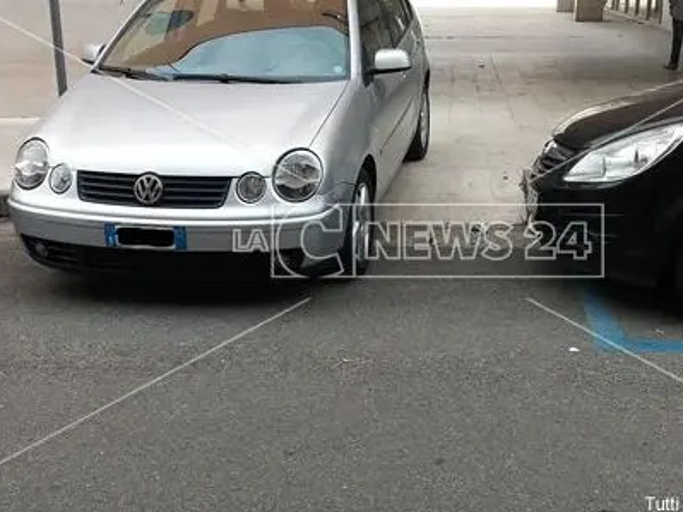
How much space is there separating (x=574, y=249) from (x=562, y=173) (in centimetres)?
40

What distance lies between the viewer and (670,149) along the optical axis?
4.54 m

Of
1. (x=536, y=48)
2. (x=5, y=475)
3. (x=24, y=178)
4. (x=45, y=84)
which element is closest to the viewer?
(x=5, y=475)

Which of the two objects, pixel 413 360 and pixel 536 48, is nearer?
pixel 413 360

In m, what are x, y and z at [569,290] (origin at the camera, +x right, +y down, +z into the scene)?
(1.28, 0.19, 5.35)

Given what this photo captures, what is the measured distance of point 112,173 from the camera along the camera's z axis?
4832 millimetres

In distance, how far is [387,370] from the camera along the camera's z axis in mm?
4342

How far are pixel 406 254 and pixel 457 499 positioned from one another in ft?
9.88

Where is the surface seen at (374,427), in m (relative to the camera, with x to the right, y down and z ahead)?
(0.13, 0.67, 3.81)

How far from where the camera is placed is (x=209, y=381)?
14.0 feet

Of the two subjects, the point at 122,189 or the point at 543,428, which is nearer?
the point at 543,428

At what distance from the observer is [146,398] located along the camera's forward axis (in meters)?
4.13

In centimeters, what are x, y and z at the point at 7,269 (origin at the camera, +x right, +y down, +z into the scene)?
(-199, 8, 594)

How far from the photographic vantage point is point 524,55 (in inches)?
592

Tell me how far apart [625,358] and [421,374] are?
963mm

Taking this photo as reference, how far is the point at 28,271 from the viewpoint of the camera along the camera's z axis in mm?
5882

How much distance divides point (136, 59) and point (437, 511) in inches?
152

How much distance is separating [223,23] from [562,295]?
9.05ft

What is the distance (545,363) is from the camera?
4.36 metres

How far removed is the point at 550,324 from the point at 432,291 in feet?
2.67

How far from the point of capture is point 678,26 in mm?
12944

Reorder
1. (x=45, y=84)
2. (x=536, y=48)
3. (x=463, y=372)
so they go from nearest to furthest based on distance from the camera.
(x=463, y=372) → (x=45, y=84) → (x=536, y=48)

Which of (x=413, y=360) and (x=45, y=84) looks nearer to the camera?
(x=413, y=360)
